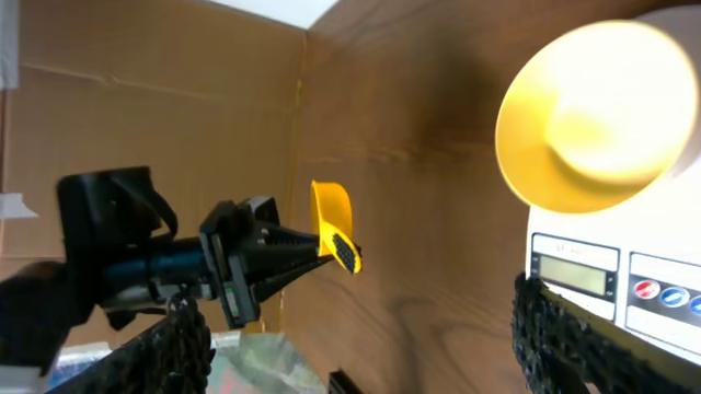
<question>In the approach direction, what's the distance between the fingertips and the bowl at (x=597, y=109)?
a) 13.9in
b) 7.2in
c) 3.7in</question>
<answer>b)</answer>
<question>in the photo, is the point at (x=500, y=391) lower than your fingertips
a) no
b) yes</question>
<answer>b)</answer>
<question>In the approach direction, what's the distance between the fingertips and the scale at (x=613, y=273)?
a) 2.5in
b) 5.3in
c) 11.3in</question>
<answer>b)</answer>
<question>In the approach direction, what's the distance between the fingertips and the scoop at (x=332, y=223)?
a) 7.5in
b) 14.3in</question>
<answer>a)</answer>
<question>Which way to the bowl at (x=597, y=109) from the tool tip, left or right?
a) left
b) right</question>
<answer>b)</answer>
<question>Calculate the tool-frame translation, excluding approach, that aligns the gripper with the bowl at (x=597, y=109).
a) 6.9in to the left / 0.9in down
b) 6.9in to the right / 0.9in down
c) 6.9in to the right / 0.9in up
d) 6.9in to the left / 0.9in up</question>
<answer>c)</answer>
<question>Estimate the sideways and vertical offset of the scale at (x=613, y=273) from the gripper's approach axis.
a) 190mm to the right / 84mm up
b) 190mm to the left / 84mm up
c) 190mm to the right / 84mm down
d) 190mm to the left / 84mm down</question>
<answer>c)</answer>
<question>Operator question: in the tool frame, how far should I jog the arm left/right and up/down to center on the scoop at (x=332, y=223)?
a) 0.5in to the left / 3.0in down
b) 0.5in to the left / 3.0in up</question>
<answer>a)</answer>
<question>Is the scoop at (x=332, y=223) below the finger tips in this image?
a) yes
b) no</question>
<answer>b)</answer>
